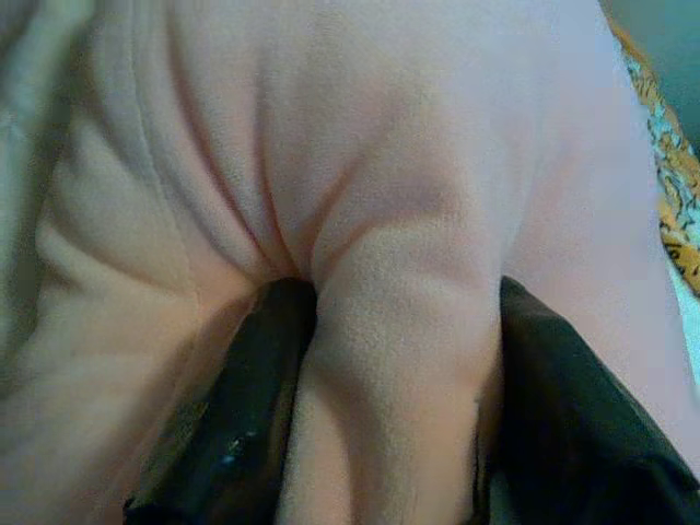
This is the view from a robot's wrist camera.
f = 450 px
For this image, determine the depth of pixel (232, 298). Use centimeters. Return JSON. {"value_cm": 9.8}
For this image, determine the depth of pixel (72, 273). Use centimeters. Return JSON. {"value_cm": 9.6}
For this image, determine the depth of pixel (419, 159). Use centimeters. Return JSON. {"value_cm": 7.7}
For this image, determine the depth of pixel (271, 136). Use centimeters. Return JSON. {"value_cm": 8.6}
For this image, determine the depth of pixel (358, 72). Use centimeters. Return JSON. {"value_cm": 7.8}
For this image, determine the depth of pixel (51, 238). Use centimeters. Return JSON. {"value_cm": 9.8}
